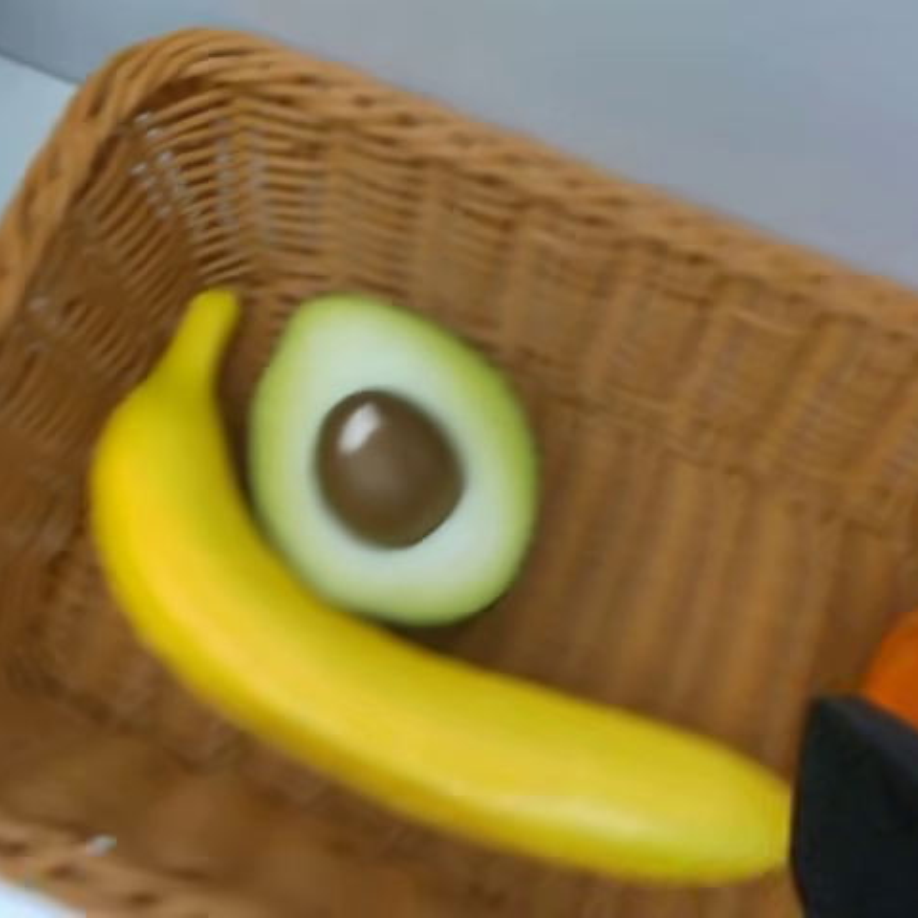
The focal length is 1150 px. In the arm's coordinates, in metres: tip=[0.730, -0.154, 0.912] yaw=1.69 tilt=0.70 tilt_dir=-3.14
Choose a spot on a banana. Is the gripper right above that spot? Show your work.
Banana: at (507, 764)
Going straight down, the gripper lands at: (281, 798)
Error right in the image ~ 0.047 m
Error up in the image ~ 0.006 m
Image right, in the arm's axes = (cos(yaw), sin(yaw)) = (cos(1.69), sin(1.69)) = (-0.119, 0.993)
Image up, in the arm's axes = (-sin(yaw), cos(yaw)) = (-0.993, -0.119)
Move = error right * image right + error up * image up = 0.047 * (-0.119, 0.993) + 0.006 * (-0.993, -0.119) = (-0.012, 0.046) m
Target = tip + move = (0.730, -0.154) + (-0.012, 0.046) = (0.718, -0.108) m
Distance to move = sqrt((-0.012)**2 + 0.046**2) = 0.048 m
Lined up (within 0.02 m)? 0.048 >= 0.02, so no
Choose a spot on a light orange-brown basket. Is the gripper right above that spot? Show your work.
Light orange-brown basket: at (733, 393)
Going straight down, the gripper lands at: (281, 798)
Error right in the image ~ 0.121 m
Error up in the image ~ 0.104 m
Image right, in the arm's axes = (cos(yaw), sin(yaw)) = (cos(1.69), sin(1.69)) = (-0.119, 0.993)
Image up, in the arm's axes = (-sin(yaw), cos(yaw)) = (-0.993, -0.119)
Move = error right * image right + error up * image up = 0.121 * (-0.119, 0.993) + 0.104 * (-0.993, -0.119) = (-0.118, 0.108) m
Target = tip + move = (0.730, -0.154) + (-0.118, 0.108) = (0.612, -0.046) m
Distance to move = sqrt((-0.118)**2 + 0.108**2) = 0.160 m
Lined up (within 0.02 m)? 0.160 >= 0.02, so no
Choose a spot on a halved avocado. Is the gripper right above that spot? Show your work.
Halved avocado: at (393, 440)
Going straight down, the gripper lands at: (281, 798)
Error right in the image ~ 0.023 m
Error up in the image ~ 0.079 m
Image right, in the arm's axes = (cos(yaw), sin(yaw)) = (cos(1.69), sin(1.69)) = (-0.119, 0.993)
Image up, in the arm's axes = (-sin(yaw), cos(yaw)) = (-0.993, -0.119)
Move = error right * image right + error up * image up = 0.023 * (-0.119, 0.993) + 0.079 * (-0.993, -0.119) = (-0.081, 0.013) m
Target = tip + move = (0.730, -0.154) + (-0.081, 0.013) = (0.649, -0.141) m
Distance to move = sqrt((-0.081)**2 + 0.013**2) = 0.082 m
Lined up (within 0.02 m)? 0.082 >= 0.02, so no
